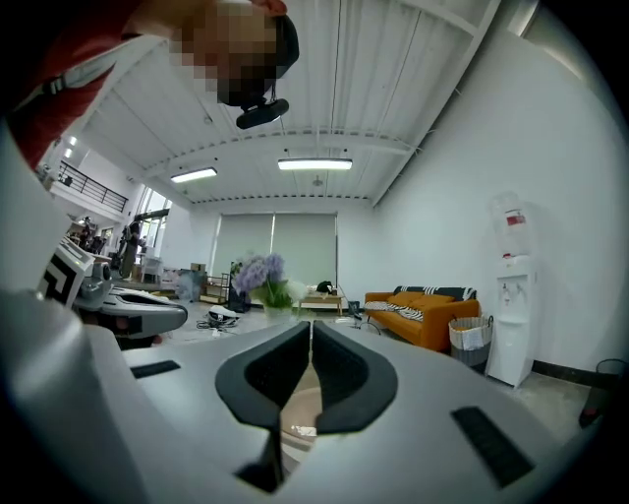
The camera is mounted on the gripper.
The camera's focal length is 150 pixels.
closer to viewer the point at (419, 329) vs the point at (226, 260): point at (419, 329)
the orange sofa at (426, 308) observed depth (m): 0.99
estimated depth of the point at (379, 222) (m): 3.42
range to the point at (356, 236) (m): 3.52
straight-line distance the orange sofa at (426, 308) to the point at (452, 283) (m): 0.74
